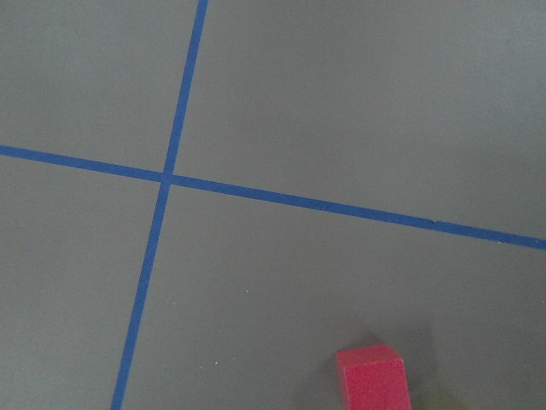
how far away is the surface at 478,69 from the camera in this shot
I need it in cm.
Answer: About 40.4 centimeters
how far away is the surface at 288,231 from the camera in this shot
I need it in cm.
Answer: About 38.8 centimeters
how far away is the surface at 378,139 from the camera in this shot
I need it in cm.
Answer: About 39.7 centimeters
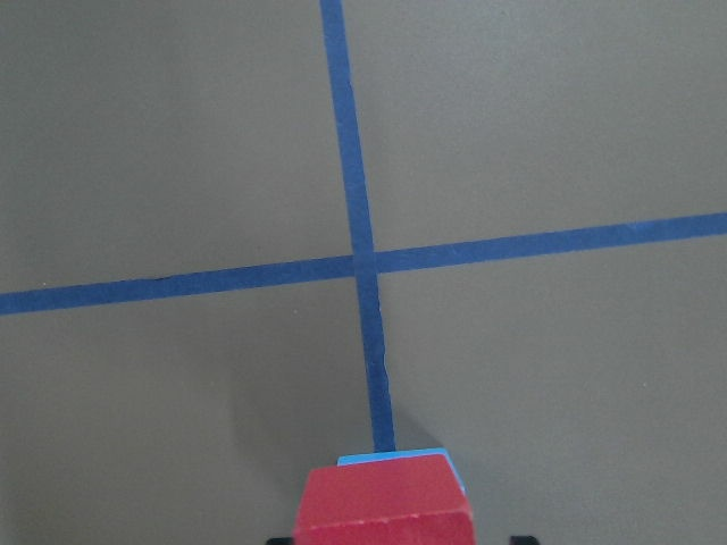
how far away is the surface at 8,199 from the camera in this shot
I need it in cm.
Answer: About 24.3 centimeters
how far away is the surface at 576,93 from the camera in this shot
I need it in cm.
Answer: About 24.1 centimeters
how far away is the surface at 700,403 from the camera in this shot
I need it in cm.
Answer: About 23.9 centimeters
